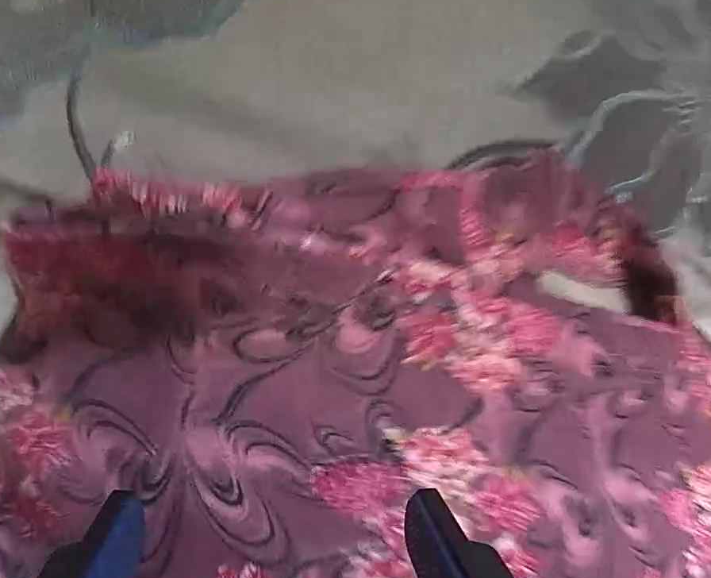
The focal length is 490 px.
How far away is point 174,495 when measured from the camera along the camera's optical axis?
0.128 metres

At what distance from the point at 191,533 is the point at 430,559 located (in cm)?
7.2

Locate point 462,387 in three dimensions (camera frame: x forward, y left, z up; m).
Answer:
(0.183, -0.041, -0.036)

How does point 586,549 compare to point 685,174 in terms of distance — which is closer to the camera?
point 586,549

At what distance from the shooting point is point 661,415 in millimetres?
204

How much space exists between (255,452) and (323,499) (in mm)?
26

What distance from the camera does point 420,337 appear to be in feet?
0.601

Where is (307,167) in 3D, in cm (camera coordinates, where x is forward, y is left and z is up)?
(18.5, 1.7, 4.7)

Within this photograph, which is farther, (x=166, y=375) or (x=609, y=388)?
(x=609, y=388)

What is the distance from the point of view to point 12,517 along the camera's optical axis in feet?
0.367

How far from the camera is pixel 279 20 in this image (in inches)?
6.15

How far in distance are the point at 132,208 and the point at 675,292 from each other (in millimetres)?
262

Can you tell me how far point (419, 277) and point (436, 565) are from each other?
0.113 m

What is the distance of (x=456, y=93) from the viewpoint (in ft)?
0.581

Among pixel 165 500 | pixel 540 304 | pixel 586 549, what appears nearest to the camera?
pixel 165 500

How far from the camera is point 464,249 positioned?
18.7cm

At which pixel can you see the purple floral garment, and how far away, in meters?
[378, 487], 0.150 meters

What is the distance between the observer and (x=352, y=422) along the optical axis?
161mm
